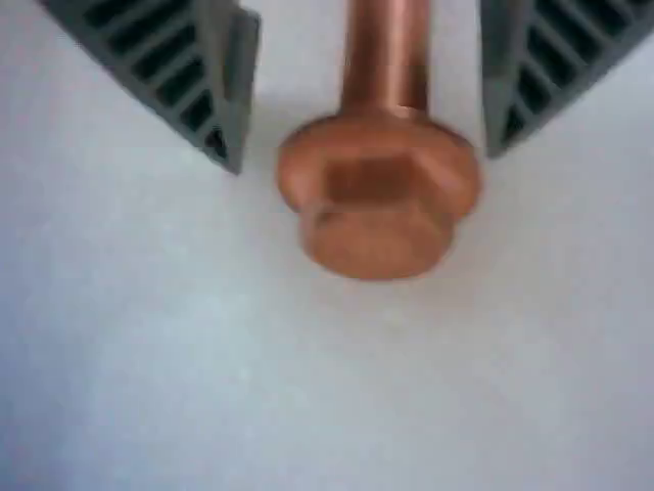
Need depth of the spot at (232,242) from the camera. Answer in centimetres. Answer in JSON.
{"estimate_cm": 12.5}

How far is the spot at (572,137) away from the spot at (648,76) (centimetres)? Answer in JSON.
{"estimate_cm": 1.9}

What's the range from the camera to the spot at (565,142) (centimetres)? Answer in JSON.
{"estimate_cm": 11.0}

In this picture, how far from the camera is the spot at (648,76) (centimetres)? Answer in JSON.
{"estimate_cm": 10.2}

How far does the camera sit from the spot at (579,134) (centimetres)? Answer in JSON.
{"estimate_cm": 10.9}

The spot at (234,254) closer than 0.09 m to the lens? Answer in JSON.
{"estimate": false}

